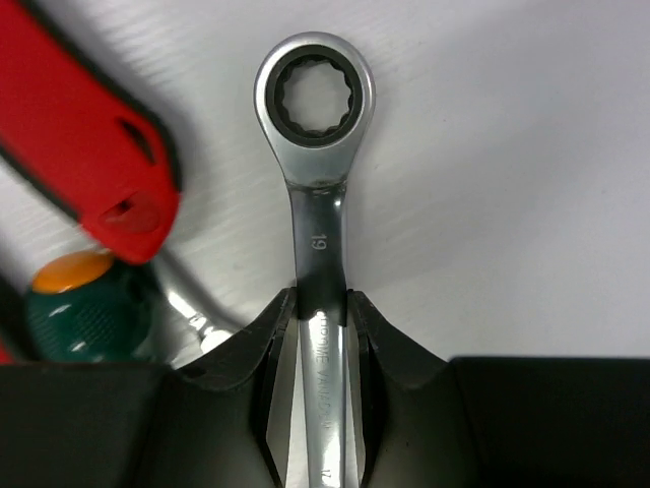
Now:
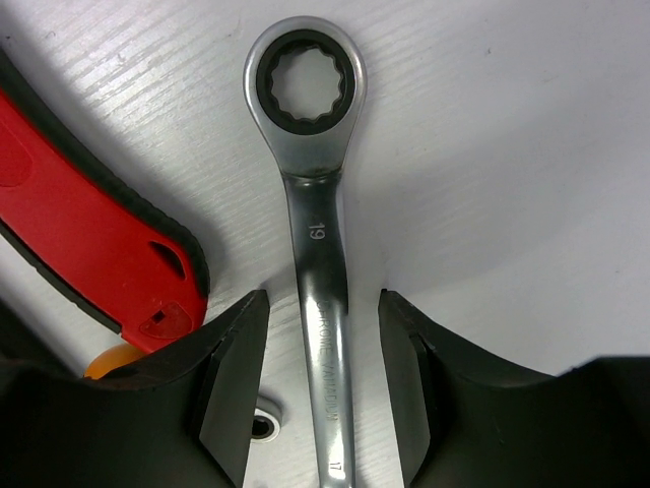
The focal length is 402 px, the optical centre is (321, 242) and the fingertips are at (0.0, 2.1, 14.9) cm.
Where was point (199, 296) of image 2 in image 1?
[170, 188]
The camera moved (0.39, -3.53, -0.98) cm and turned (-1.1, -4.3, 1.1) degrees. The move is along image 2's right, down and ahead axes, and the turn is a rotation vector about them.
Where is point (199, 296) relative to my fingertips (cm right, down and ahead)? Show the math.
In image 1: (170, 188)
Lens distortion: small
With the camera's turn undone = (170, 188) rotated by (1.1, 4.3, -1.1) degrees = (202, 184)
Parallax in y = 184 − 296 = -112 px
Pixels from centre = 184 − 242 = -58 px
Depth = (focal length × move down − pixels from centre × move ahead) / parallax = (402 × (-3.53) − (-58) × (-0.98)) / (-112) = (-1419.06 − 56.84) / (-112) = -1475.9 / (-112) = 13.2 cm
Right of the camera = (x − centre x) × depth / focal length = (199 − 321) × 13.2 / 402 = -4.0 cm
Down from the camera = (y − centre y) × depth / focal length = (296 − 242) × 13.2 / 402 = 1.8 cm
Offset = (right, down, depth) − fingertips = (-4.0, 1.8, 13.2) − (0.0, 2.1, 14.9) = (-4.0, -0.3, -1.7) cm
Between the fingers? maybe
